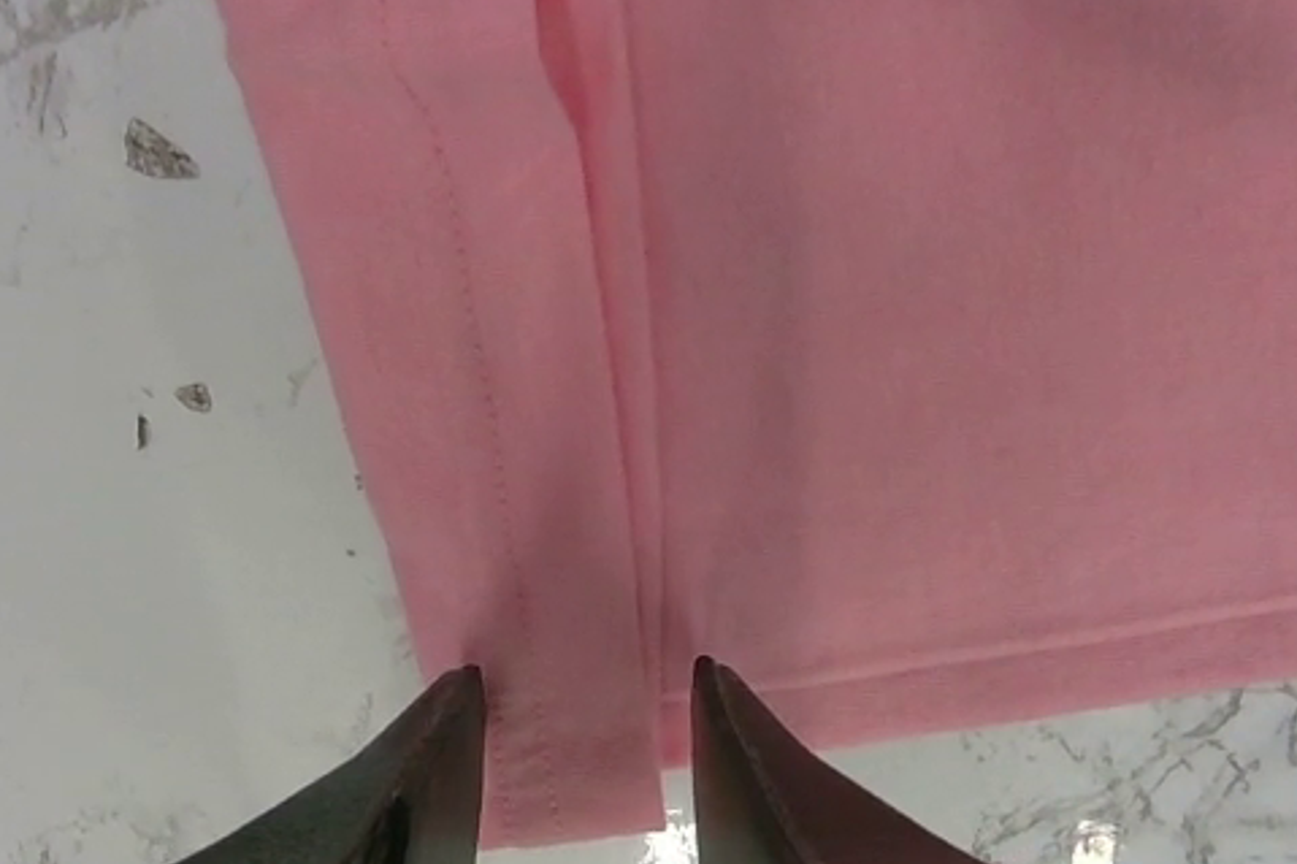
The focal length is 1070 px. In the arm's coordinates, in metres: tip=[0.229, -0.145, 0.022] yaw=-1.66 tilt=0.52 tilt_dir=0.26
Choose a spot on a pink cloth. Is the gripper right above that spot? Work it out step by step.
Pink cloth: at (908, 312)
Where the gripper would land: (592, 670)
Error right in the picture ≈ 0.040 m
Error up in the picture ≈ 0.052 m
Picture right, in the arm's axes = (cos(yaw), sin(yaw)) = (cos(-1.66), sin(-1.66)) = (-0.089, -0.996)
Picture up, in the arm's axes = (-sin(yaw), cos(yaw)) = (0.996, -0.089)
Move = error right * picture right + error up * picture up = 0.040 * (-0.089, -0.996) + 0.052 * (0.996, -0.089) = (0.048, -0.044) m
Target = tip + move = (0.229, -0.145) + (0.048, -0.044) = (0.277, -0.189) m
Distance to move = sqrt(0.048^2 + (-0.044)^2) = 0.065 m
Lined up (within 0.02 m)? 0.065 >= 0.02, so no
